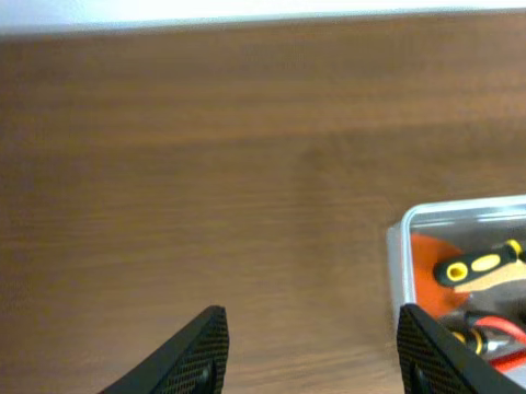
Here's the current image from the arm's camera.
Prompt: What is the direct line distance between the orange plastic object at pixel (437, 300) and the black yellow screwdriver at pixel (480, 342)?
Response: approx. 2.2 inches

